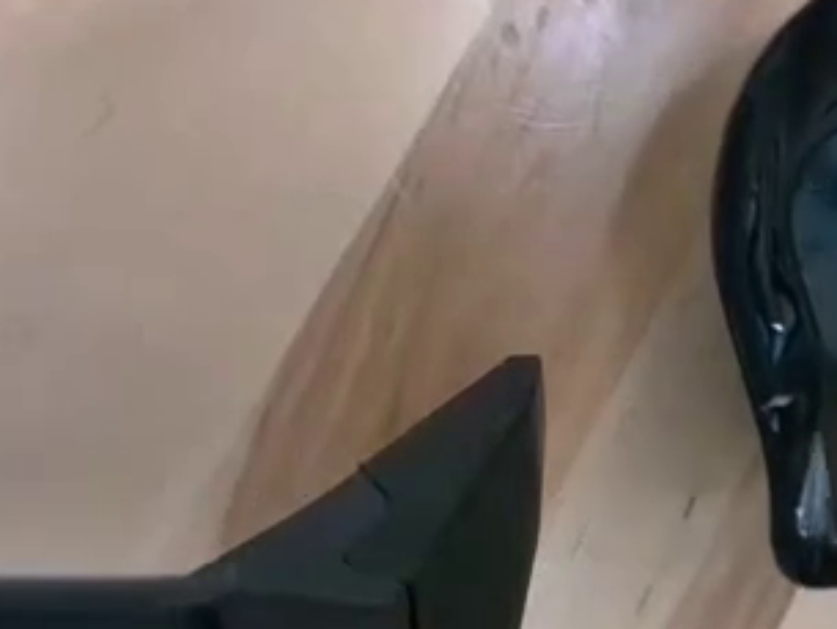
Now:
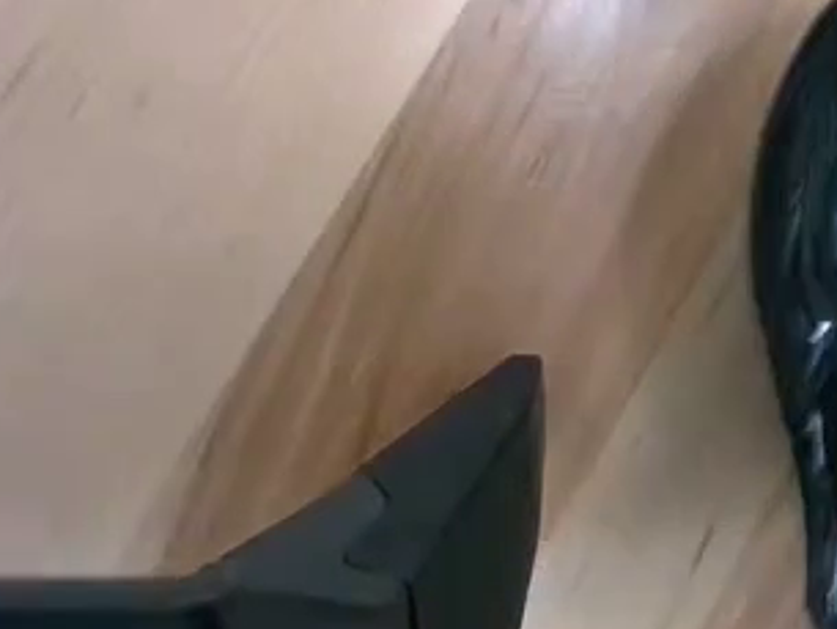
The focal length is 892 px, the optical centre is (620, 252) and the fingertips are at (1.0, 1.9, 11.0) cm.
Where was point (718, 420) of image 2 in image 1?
[698, 396]
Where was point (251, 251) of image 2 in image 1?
[292, 259]
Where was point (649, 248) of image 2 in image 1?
[631, 249]
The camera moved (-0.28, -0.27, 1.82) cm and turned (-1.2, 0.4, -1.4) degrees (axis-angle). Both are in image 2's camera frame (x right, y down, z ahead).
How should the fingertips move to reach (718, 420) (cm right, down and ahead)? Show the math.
Same point in image 1: (698, 396)
Lens distortion: small
Without the rotation = (698, 396) rotated by (1.2, -0.4, 1.4) degrees = (688, 379)
Shift in y = 379 - 420 = -41 px
Pixels from centre = 379 - 252 = 127 px
Depth = (focal length * move down - pixels from centre * move ahead) / shift = (892 * (-0.27) - 127 * 1.82) / (-41) = (-240.84 - 231.14) / (-41) = -471.98 / (-41) = 11.5 cm
Right of the camera = (x - centre x) * depth / focal length = (718 - 620) * 11.5 / 892 = 1.3 cm
Down from the camera = (y - centre y) * depth / focal length = (420 - 252) * 11.5 / 892 = 2.2 cm
Offset = (right, down, depth) - fingertips = (1.3, 2.2, 11.5) - (1.0, 1.9, 11.0) = (0.3, 0.3, 0.5) cm
Between the fingers? yes
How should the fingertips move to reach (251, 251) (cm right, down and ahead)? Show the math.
Same point in image 1: (292, 259)
Lens distortion: small
Without the rotation = (292, 259) rotated by (1.2, -0.4, 1.4) degrees = (285, 232)
Shift in x = 285 - 251 = 34 px
Pixels from centre = 285 - 620 = -335 px
Depth = (focal length * move right - pixels from centre * move ahead) / shift = (892 * (-0.28) - (-335) * 1.82) / 34 = (-249.76 - (-609.7)) / 34 = 359.94 / 34 = 10.6 cm
Right of the camera = (x - centre x) * depth / focal length = (251 - 620) * 10.6 / 892 = -4.4 cm
Down from the camera = (y - centre y) * depth / focal length = (251 - 252) * 10.6 / 892 = 0.0 cm
Offset = (right, down, depth) - fingertips = (-4.4, 0.0, 10.6) - (1.0, 1.9, 11.0) = (-5.4, -1.9, -0.4) cm
Between the fingers? no
